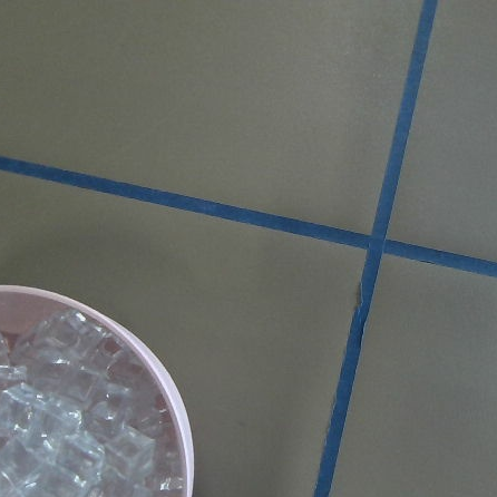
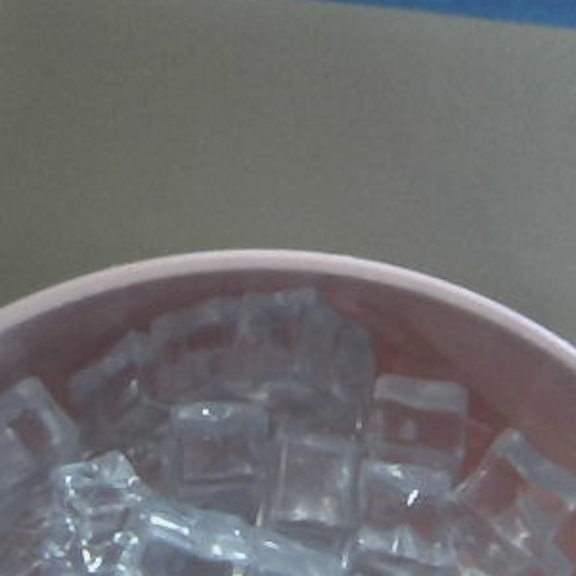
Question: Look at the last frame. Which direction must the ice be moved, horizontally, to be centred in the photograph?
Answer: Left

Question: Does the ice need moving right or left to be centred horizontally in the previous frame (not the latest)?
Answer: Right

